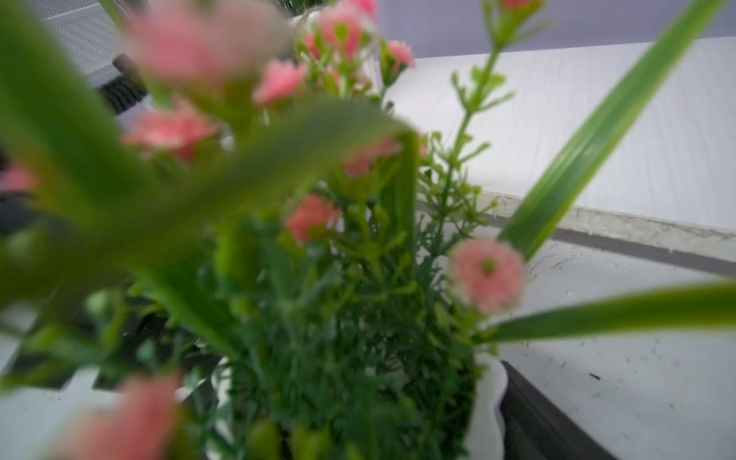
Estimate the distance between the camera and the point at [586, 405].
approximately 0.13 meters
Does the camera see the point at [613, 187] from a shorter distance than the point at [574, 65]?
yes
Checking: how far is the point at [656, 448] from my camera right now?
approximately 0.12 meters
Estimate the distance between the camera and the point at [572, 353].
approximately 0.15 meters
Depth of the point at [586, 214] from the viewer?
approximately 0.13 meters
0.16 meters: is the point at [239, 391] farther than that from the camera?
no
